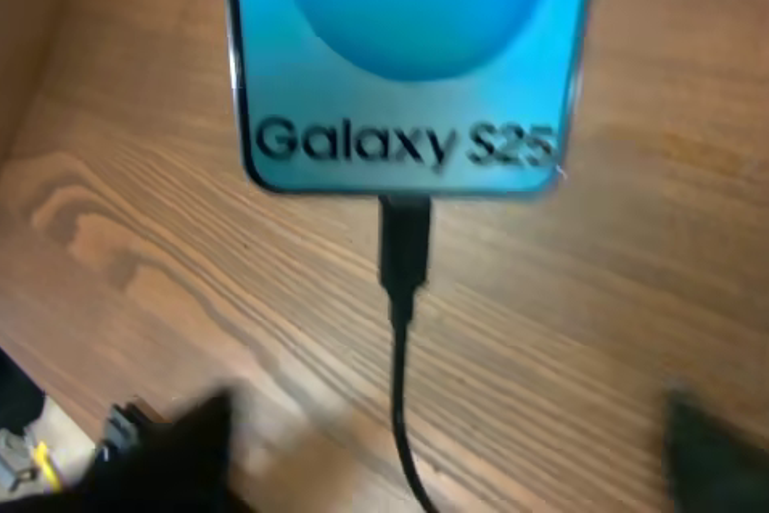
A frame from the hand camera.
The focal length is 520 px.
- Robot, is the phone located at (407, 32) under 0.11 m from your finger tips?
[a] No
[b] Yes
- b
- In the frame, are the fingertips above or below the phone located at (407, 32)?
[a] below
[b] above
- a
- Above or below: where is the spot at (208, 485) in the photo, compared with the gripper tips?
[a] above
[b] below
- b
